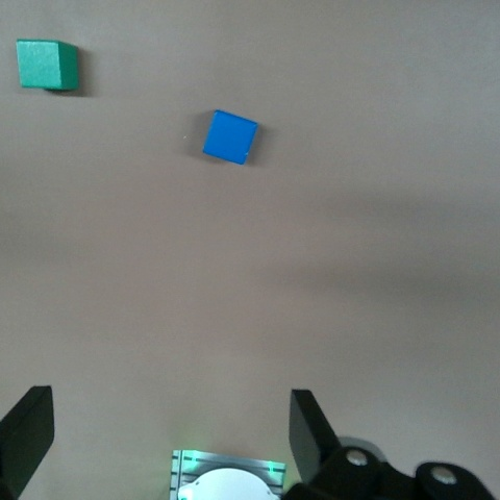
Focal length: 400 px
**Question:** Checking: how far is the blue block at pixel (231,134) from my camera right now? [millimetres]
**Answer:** 451 mm.

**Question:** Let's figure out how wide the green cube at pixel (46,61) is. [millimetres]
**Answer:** 65 mm.

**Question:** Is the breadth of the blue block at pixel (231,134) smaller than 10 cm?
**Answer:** Yes.

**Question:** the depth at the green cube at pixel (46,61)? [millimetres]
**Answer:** 439 mm.

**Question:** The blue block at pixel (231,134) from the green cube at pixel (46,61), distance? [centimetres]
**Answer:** 22 cm.

